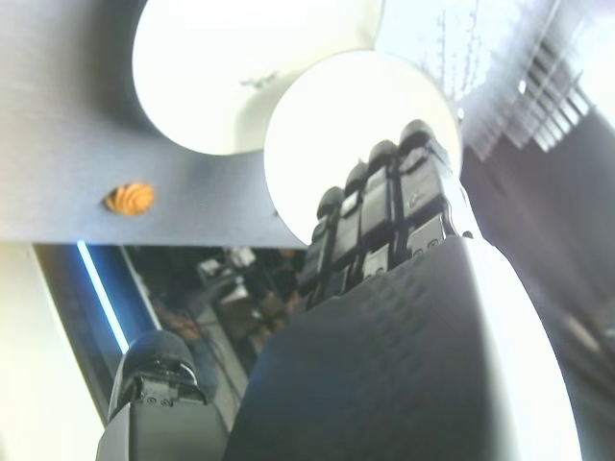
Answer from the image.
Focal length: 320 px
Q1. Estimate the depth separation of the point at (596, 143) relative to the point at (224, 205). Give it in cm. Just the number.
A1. 7.7

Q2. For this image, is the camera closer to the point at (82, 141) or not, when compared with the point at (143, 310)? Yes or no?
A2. Yes

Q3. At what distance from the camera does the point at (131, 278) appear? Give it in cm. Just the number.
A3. 62.4

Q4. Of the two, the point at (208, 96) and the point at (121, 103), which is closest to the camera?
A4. point at (121, 103)

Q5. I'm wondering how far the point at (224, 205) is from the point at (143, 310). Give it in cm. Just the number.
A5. 32.5

